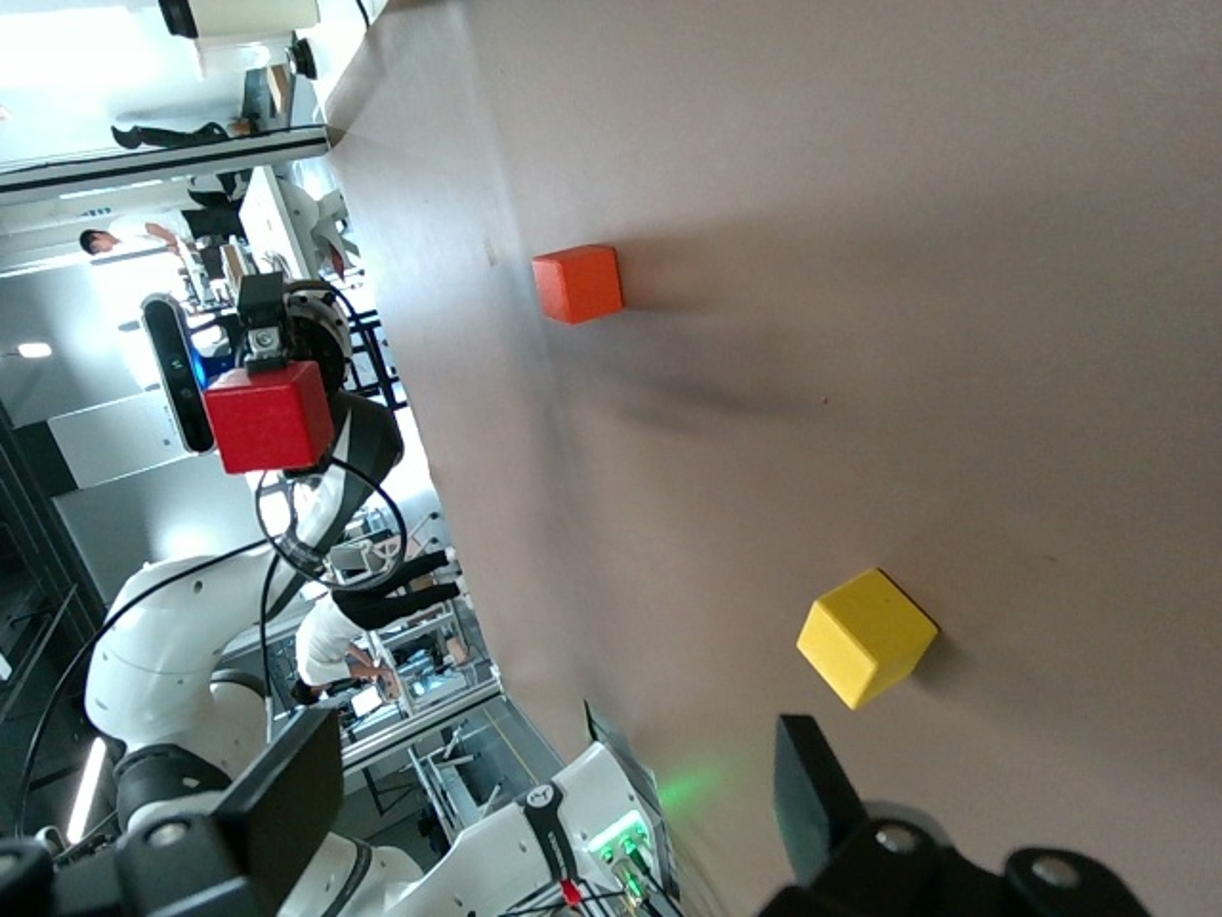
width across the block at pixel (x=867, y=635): 0.064 m
